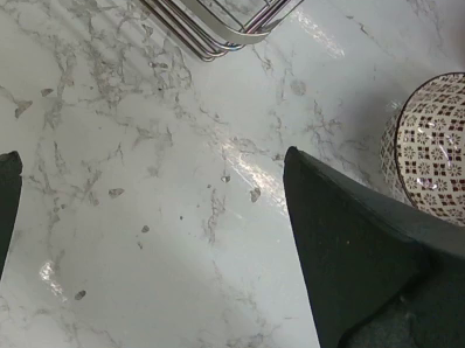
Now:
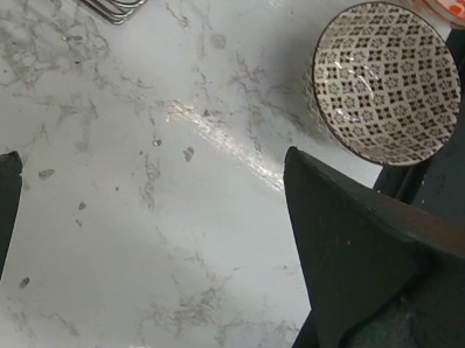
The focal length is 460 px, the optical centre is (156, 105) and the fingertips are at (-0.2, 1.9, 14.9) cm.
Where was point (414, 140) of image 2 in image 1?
out of view
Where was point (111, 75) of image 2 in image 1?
[190, 106]
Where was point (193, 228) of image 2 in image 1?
[249, 269]
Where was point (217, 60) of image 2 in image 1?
[295, 106]
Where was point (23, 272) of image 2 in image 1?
[81, 285]
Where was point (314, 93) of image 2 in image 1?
[395, 155]
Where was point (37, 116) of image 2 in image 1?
[115, 135]
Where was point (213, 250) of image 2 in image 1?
[266, 295]
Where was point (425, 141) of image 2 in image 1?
out of view
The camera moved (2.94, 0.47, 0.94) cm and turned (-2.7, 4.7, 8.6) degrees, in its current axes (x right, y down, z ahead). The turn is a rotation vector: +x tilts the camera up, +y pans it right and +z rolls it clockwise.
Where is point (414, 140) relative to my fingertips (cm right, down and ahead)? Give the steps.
Match in image 1: out of view, so can't triangulate
Estimated depth ≈ 32.8 cm
Right of the camera ≈ 18.6 cm
Down from the camera ≈ 2.5 cm
From the fingertips = (right, down, depth) − fingertips = (18.6, 2.5, 32.8) − (-0.2, 1.9, 14.9) = (18.8, 0.6, 17.9) cm
Is that point where the fingertips would close? no
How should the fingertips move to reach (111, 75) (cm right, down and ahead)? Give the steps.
Match in image 1: (190, 106)
Lens distortion: small
Without the rotation = (190, 106) rotated by (2.7, -4.7, -8.6) degrees = (151, 82)
Shift in x = 151 − 111 = 40 px
Pixels from centre = 151 − 156 = -5 px
Depth = (focal length × move right − pixels from centre × move ahead) ÷ shift = (460 × 2.94 − (-5) × 0.94) ÷ 40 = (1352.4 − (-4.7)) ÷ 40 = 1357.1 ÷ 40 = 33.9 cm
Right of the camera = (x − centre x) × depth ÷ focal length = (111 − 156) × 33.9 ÷ 460 = -3.3 cm
Down from the camera = (y − centre y) × depth ÷ focal length = (75 − 105) × 33.9 ÷ 460 = -2.2 cm
From the fingertips = (right, down, depth) − fingertips = (-3.3, -2.2, 33.9) − (-0.2, 1.9, 14.9) = (-3.1, -4.1, 19.0) cm
Is that point where the fingertips would close? no
